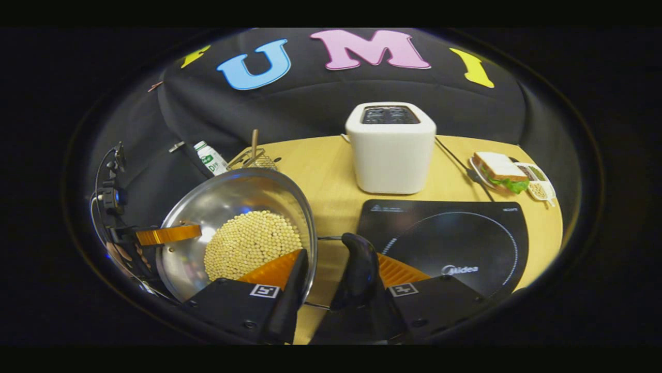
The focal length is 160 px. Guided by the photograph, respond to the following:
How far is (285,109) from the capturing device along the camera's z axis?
55.0cm

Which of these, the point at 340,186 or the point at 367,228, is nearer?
the point at 367,228

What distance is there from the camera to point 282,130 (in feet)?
2.152

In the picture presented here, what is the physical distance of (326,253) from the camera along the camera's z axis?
21.6 centimetres

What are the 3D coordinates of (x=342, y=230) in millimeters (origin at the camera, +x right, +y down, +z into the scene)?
(17, 57, 249)

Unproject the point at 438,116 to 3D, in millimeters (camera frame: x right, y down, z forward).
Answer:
(400, -350, 381)

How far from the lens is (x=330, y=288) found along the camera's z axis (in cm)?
17.3

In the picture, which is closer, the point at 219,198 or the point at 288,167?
the point at 219,198

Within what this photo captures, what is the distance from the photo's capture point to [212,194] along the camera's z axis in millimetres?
204

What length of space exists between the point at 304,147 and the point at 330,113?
0.686 ft

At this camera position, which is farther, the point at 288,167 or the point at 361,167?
the point at 288,167

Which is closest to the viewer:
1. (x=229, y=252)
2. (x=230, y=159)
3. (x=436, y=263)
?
(x=436, y=263)

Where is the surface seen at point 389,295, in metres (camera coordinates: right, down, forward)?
(0.031, 0.058, 0.062)

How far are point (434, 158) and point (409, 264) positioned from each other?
30.0 centimetres

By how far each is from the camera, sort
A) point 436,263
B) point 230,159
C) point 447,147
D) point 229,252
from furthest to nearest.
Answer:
1. point 230,159
2. point 447,147
3. point 229,252
4. point 436,263

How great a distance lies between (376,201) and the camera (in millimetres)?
216

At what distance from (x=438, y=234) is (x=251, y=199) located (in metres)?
0.266

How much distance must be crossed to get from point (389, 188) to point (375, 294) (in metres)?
0.207

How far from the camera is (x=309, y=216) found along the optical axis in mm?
134

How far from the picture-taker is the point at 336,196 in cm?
30.6

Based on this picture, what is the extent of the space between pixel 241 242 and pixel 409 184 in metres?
0.278

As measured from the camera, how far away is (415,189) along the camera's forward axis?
235 mm

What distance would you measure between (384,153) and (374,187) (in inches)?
3.18
